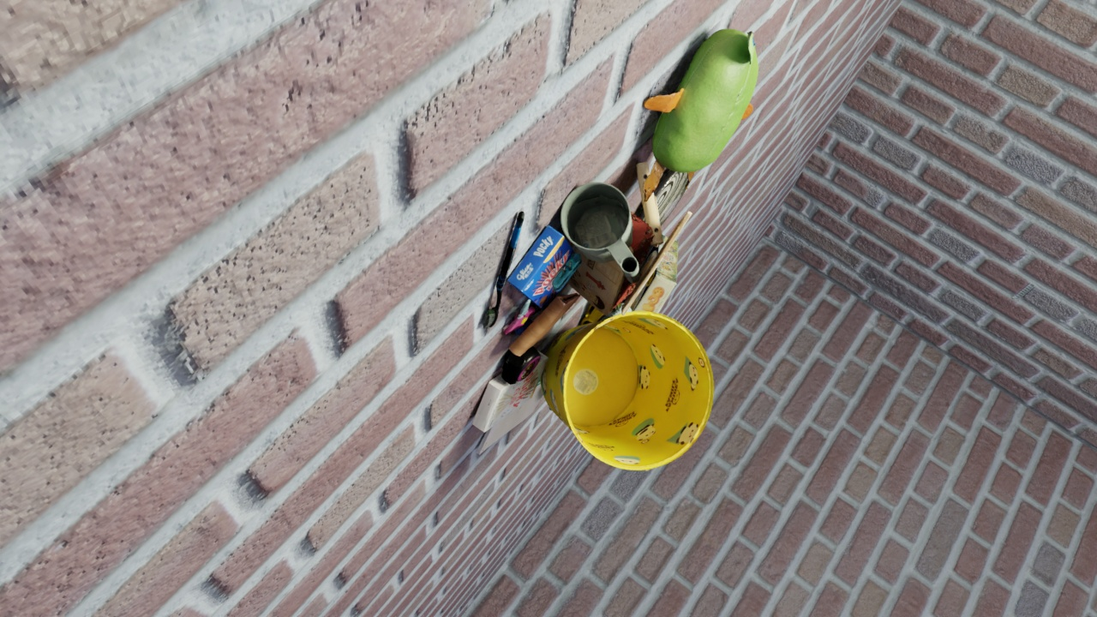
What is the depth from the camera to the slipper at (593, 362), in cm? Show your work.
Edge pixels: (609, 317), (609, 423)
Actual size parallel to the image plane ≈ 20.2 cm
Apparent size = 423 − 317 = 106 px
Focal length ≈ 790 px
Depth = focal length × actual size ÷ apparent size = 790 × 20.2 ÷ 106 = 150.5 cm
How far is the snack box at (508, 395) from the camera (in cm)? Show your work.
Edge pixels: (472, 420), (542, 369)
Actual size parallel to the image plane ≈ 13.7 cm
Apparent size = √((542 − 472)² + (420 − 369)²) = 87 px
Depth = focal length × actual size ÷ apparent size = 790 × 13.7 ÷ 87 = 124.4 cm
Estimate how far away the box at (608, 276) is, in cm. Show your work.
Edge pixels: (650, 228), (582, 296)
Actual size parallel to the image plane ≈ 13.8 cm
Apparent size = √((650 − 582)² + (296 − 228)²) = 96 px
Depth = focal length × actual size ÷ apparent size = 790 × 13.8 ÷ 96 = 113.6 cm
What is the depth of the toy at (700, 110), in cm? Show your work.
Edge pixels: (756, 46), (651, 153)
Actual size parallel to the image plane ≈ 19.8 cm
Apparent size = √((756 − 651)² + (153 − 46)²) = 150 px
Depth = focal length × actual size ÷ apparent size = 790 × 19.8 ÷ 150 = 104.3 cm
